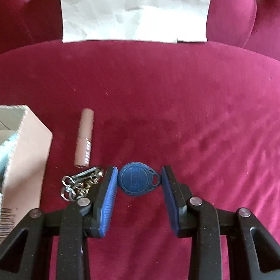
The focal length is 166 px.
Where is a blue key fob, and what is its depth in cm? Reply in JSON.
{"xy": [136, 179], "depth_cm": 12.1}
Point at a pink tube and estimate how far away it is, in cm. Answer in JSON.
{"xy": [84, 141], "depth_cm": 18.3}
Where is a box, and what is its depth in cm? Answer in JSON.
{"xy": [27, 151], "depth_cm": 14.2}
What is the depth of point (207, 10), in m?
0.253
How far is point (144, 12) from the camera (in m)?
0.268
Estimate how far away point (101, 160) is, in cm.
18.7
